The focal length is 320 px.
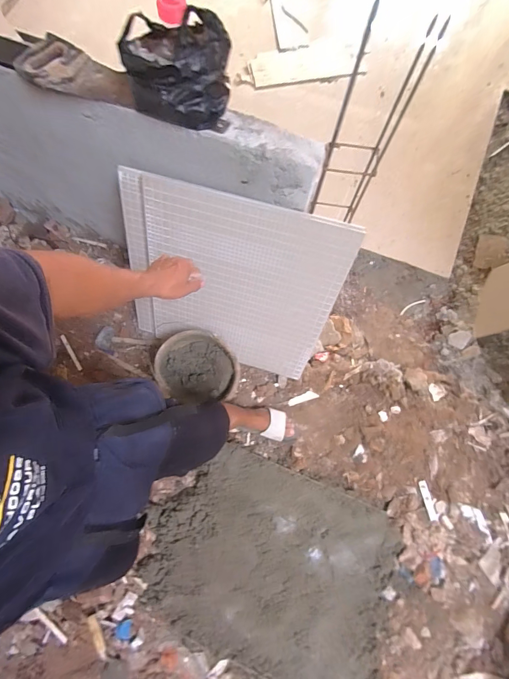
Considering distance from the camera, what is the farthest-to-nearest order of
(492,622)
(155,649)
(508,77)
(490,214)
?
(508,77)
(490,214)
(492,622)
(155,649)

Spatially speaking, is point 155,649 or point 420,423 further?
point 420,423

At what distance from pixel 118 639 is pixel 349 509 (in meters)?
0.890

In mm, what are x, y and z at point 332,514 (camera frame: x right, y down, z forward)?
(272, 626, 1093)

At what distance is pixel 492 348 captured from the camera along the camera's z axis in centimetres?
150.2

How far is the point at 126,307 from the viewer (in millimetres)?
1382

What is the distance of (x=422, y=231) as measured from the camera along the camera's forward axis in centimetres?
158.2

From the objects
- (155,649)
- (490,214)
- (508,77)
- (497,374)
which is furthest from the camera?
(508,77)

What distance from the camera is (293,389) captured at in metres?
1.253

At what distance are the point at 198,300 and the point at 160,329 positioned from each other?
24.5cm

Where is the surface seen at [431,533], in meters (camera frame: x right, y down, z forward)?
(0.625, 0.697, 1.120)

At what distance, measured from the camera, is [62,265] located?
0.375m

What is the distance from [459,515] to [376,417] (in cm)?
43.7

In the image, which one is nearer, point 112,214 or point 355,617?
point 355,617

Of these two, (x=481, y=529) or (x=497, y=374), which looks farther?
(x=497, y=374)

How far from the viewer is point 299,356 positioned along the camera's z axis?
116.7 centimetres

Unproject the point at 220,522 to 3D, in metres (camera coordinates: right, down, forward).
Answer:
(-0.124, 0.648, 1.054)

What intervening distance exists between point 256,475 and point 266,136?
39.62 inches

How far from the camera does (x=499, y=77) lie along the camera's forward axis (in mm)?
1993

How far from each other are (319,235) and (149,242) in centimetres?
50.8

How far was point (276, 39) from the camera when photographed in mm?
1967

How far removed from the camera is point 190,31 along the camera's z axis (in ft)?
2.213

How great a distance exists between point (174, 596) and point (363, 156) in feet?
4.496
